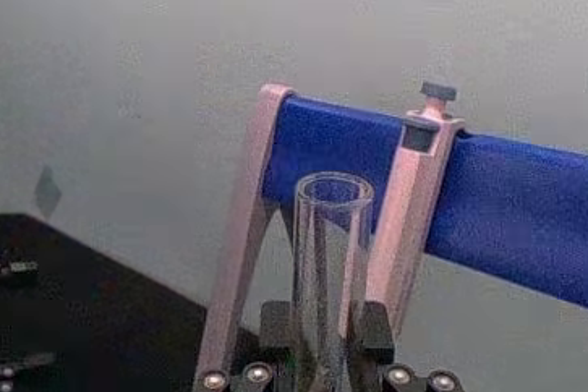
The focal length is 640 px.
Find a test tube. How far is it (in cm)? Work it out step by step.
Position in the image: (328, 190)
Opposite edges: (292, 309), (360, 312)
Size in pixels = √((360 − 292)² + (312 − 309)²) = 68 px
True size ≈ 1.5 cm
Distance = focal length × true size / size in pixels = 640 × 1.5 / 68 = 14.1 cm
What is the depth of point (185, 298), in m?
0.698
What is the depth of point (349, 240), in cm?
13.5
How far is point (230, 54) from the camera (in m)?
0.600
